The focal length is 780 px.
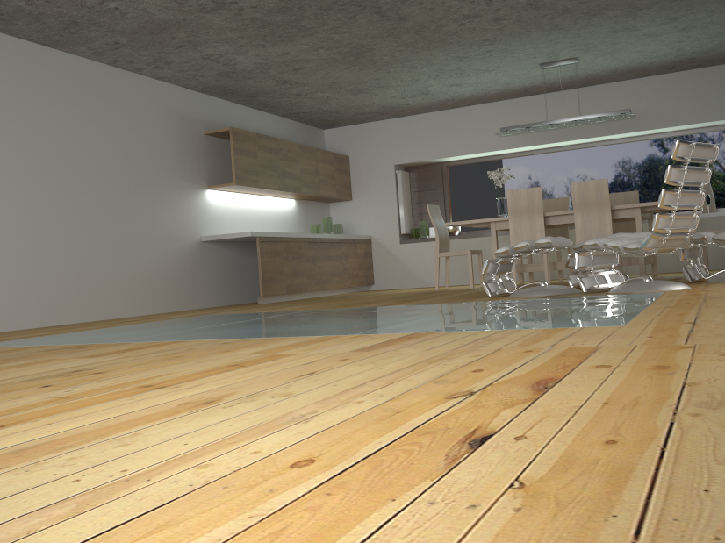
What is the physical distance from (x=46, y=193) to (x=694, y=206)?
203 inches

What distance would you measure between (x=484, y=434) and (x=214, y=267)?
786 centimetres

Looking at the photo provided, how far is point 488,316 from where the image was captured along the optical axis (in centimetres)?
395

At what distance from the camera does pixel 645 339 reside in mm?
2402

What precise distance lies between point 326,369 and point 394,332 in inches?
45.3

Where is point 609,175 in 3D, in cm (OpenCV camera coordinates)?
(327, -127, 1038)

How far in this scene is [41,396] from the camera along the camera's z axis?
6.66 feet

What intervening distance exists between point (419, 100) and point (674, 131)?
128 inches

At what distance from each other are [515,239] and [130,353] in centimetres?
559

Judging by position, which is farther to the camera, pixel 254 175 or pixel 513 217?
pixel 254 175

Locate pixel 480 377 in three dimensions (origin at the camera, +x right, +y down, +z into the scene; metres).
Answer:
(0.27, 0.25, 1.82)

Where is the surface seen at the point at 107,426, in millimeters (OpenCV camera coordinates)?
(-495, 302, 1502)

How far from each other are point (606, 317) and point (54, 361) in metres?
2.26

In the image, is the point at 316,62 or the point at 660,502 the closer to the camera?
the point at 660,502

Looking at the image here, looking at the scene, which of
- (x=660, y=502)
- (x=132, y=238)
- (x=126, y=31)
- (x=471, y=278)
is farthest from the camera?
(x=471, y=278)

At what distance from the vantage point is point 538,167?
35.3 ft

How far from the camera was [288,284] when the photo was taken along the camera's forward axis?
907 centimetres

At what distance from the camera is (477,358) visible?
2203 mm

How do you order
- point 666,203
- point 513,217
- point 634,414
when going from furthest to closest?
1. point 513,217
2. point 666,203
3. point 634,414

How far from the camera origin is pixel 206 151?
8.83 meters

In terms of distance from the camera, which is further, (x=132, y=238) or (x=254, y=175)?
(x=254, y=175)

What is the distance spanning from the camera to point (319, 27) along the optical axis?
682 cm

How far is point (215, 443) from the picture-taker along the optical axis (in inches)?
50.3
